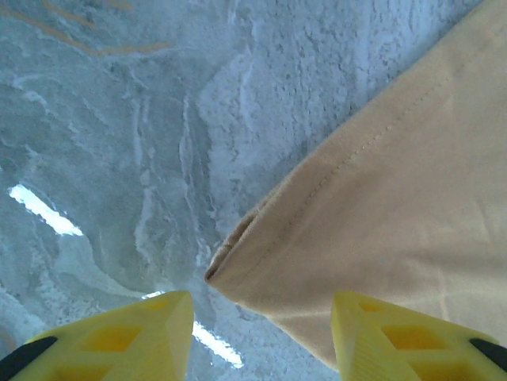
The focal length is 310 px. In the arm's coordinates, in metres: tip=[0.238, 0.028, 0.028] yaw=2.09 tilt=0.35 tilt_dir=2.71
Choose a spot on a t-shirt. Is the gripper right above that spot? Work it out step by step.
T-shirt: at (396, 205)
Spot straight below the gripper: (249, 283)
Error right in the image: about 0.057 m
Error up in the image: about 0.023 m
Image right, in the arm's axes = (cos(yaw), sin(yaw)) = (cos(2.09), sin(2.09)) = (-0.496, 0.868)
Image up, in the arm's axes = (-sin(yaw), cos(yaw)) = (-0.868, -0.496)
Move = error right * image right + error up * image up = 0.057 * (-0.496, 0.868) + 0.023 * (-0.868, -0.496) = (-0.048, 0.038) m
Goal = tip + move = (0.238, 0.028) + (-0.048, 0.038) = (0.190, 0.066) m
Distance to move = sqrt((-0.048)^2 + 0.038^2) = 0.061 m
Lined up (within 0.02 m)? 0.061 >= 0.02, so no
